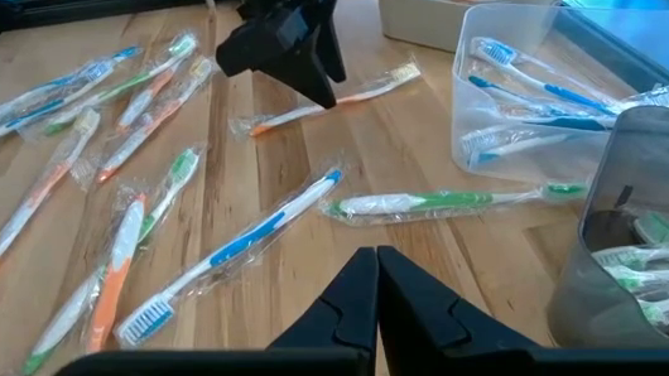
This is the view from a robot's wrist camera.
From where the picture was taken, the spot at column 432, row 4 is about 43.0 cm away.
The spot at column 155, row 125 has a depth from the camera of 39.4 cm.
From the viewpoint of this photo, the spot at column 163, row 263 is 28.5 cm away.
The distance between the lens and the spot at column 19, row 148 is 39.4 cm.
